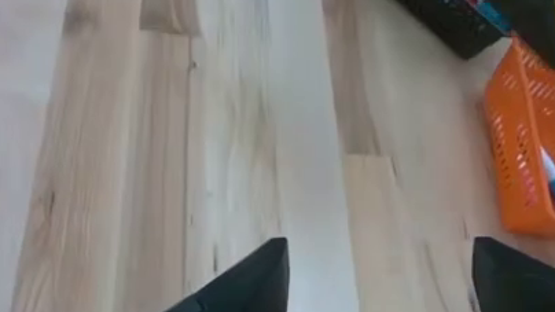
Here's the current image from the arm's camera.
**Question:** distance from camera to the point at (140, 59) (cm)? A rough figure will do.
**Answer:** The point at (140, 59) sits about 30 cm away.

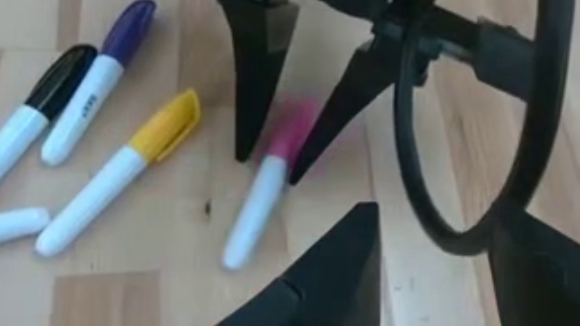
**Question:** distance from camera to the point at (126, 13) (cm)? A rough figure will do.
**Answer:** The point at (126, 13) sits about 28 cm away.

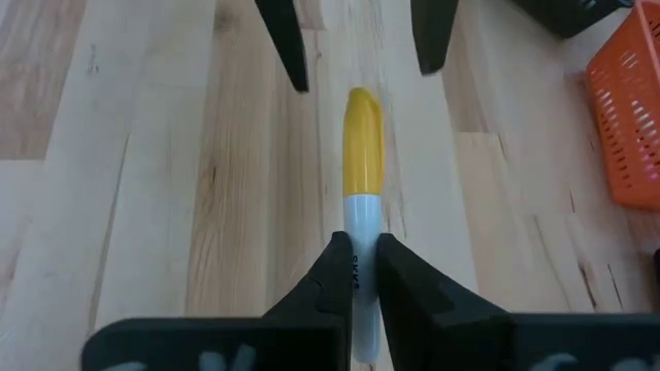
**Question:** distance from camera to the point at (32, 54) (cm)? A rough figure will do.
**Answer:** The point at (32, 54) sits about 22 cm away.

